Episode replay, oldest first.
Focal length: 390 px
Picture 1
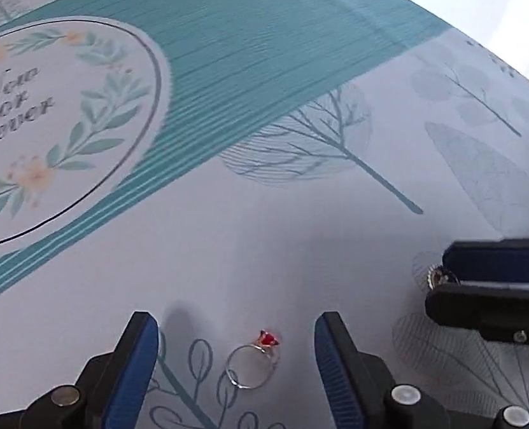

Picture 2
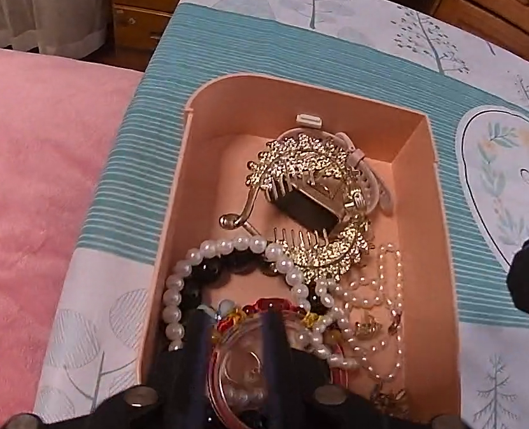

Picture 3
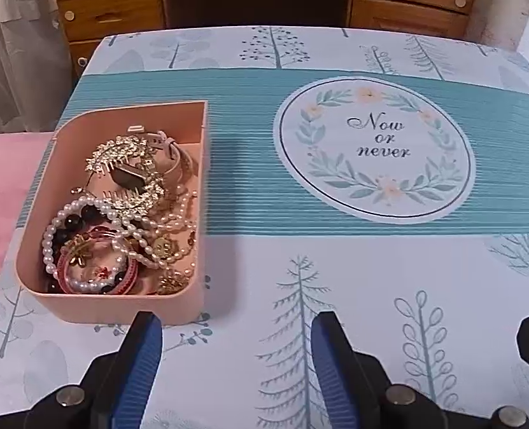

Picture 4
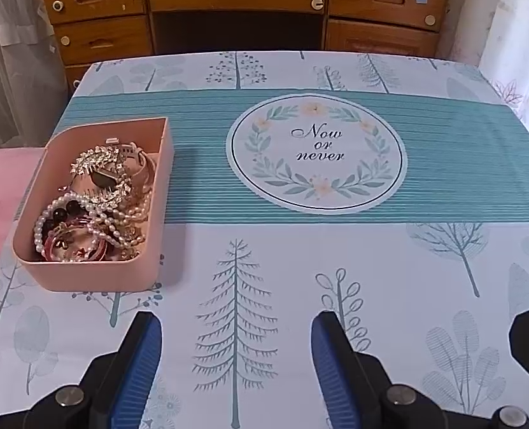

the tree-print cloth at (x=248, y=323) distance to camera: 30 centimetres.
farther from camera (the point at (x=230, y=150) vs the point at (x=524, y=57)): The point at (x=524, y=57).
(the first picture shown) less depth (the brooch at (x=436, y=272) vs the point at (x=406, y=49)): The brooch at (x=436, y=272).
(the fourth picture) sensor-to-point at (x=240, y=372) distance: 27 centimetres.
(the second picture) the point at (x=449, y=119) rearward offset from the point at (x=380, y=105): 9 centimetres.
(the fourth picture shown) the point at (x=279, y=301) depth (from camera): 31 centimetres.
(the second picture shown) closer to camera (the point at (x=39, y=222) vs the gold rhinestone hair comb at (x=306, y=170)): The gold rhinestone hair comb at (x=306, y=170).
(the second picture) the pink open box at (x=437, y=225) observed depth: 18 centimetres.
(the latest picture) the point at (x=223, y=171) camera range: 41 centimetres.
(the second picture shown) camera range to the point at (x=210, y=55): 27 centimetres.
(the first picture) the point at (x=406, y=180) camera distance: 19 centimetres.
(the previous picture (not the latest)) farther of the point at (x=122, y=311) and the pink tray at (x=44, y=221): The pink tray at (x=44, y=221).
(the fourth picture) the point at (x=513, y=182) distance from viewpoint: 41 centimetres.
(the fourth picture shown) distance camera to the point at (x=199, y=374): 27 centimetres.
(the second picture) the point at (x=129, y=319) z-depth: 17 centimetres.
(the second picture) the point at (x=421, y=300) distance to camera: 18 centimetres.
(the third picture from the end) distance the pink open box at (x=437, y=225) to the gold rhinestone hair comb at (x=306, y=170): 7 centimetres.
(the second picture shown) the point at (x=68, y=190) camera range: 34 centimetres.
